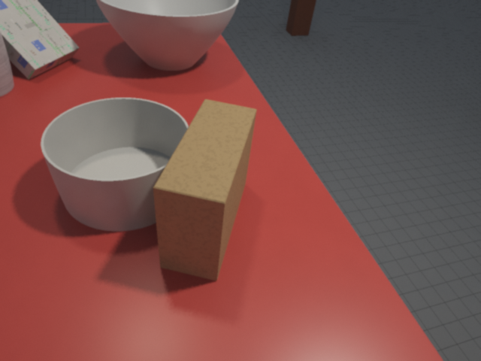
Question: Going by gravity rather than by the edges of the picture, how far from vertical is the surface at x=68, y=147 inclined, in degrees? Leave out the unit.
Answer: 3

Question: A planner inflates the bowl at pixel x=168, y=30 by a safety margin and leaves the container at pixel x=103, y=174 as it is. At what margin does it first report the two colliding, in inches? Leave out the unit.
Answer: 5.6

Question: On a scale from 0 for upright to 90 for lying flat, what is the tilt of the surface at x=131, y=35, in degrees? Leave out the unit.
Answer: 30

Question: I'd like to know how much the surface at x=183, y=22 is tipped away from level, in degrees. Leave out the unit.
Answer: 74

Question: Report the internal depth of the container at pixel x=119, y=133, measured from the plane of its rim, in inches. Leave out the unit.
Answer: 2.3

